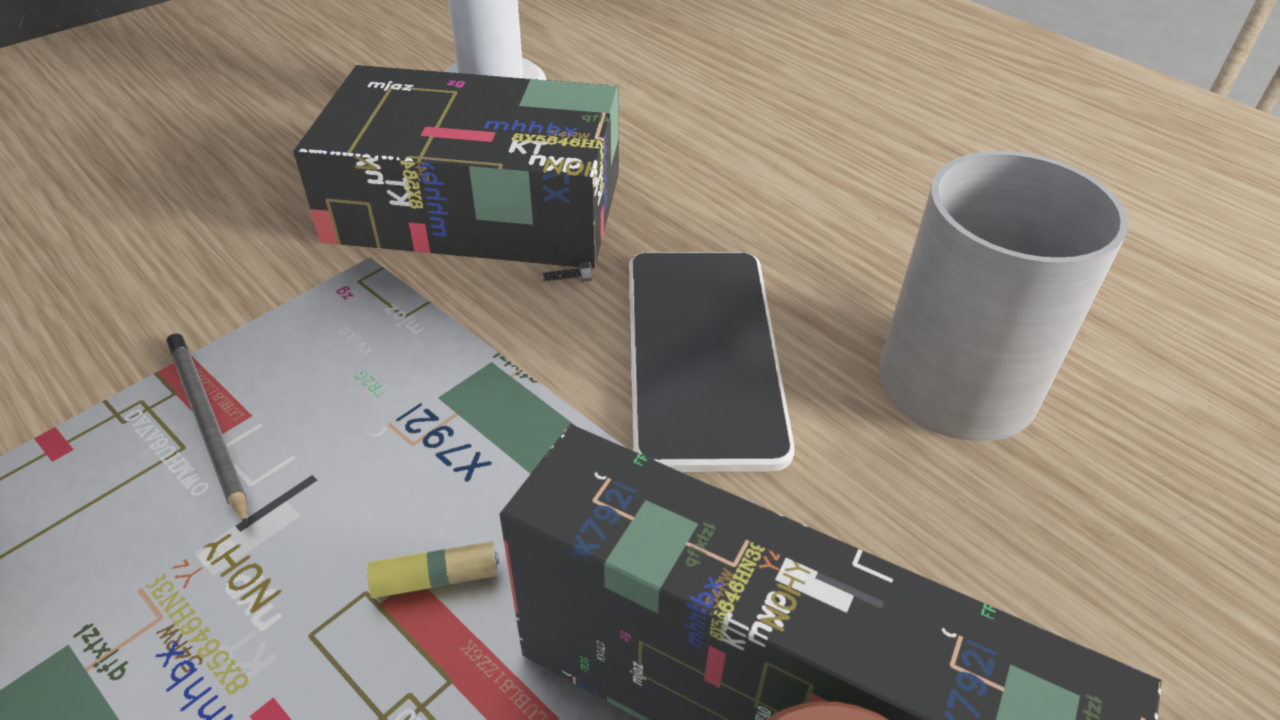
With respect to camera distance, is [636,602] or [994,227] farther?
[994,227]

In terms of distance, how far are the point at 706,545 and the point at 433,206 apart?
0.294 m

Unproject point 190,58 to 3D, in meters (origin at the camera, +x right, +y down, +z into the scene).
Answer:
(-0.338, -0.227, 0.675)

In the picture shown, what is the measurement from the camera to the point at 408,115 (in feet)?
1.649

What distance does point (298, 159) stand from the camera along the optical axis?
48.0cm

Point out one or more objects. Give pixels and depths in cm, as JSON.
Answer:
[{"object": "battery", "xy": [432, 569], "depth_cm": 35.5}, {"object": "box", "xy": [464, 165], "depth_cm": 47.0}]

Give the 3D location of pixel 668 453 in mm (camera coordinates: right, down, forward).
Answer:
(13, 42, 405)

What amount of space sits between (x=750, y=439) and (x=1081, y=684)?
0.190 m

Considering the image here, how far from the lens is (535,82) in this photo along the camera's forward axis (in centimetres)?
53.1

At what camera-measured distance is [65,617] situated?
35.2 cm

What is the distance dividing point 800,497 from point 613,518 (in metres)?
0.148

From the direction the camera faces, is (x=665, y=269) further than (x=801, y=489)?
Yes

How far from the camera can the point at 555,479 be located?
286 millimetres

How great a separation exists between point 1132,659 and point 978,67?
48.4cm

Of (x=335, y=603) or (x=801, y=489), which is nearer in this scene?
(x=335, y=603)

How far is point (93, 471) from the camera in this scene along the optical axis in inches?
15.85

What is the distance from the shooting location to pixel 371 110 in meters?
0.506

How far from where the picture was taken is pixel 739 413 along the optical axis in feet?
1.387
